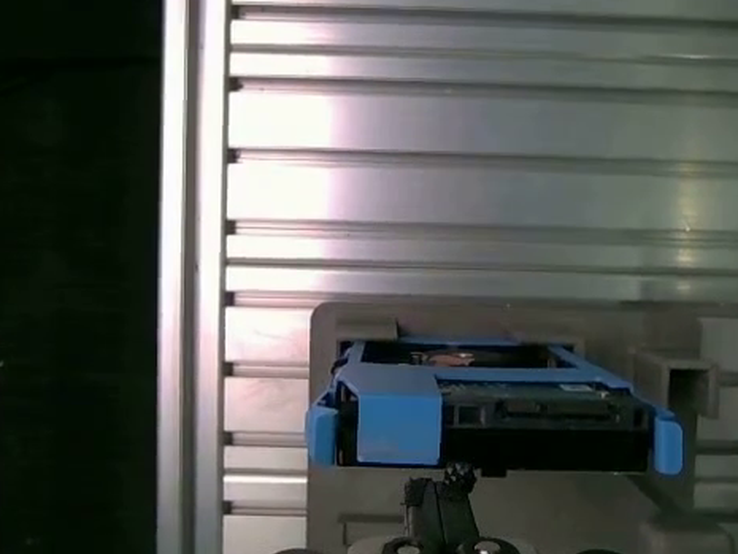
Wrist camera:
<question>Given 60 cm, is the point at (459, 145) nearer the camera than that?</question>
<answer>yes</answer>
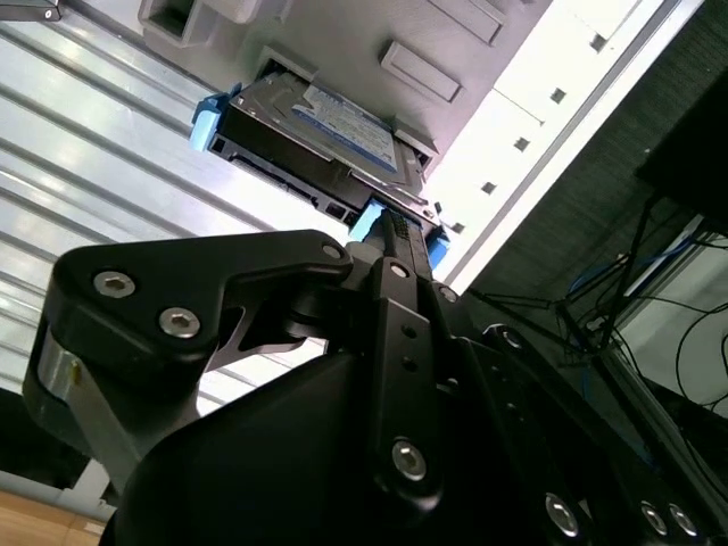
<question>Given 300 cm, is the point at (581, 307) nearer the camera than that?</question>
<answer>yes</answer>
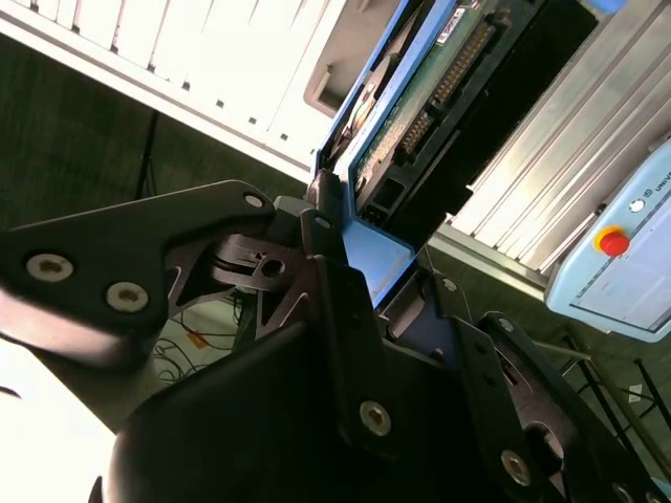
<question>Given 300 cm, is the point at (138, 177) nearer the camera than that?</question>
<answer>yes</answer>
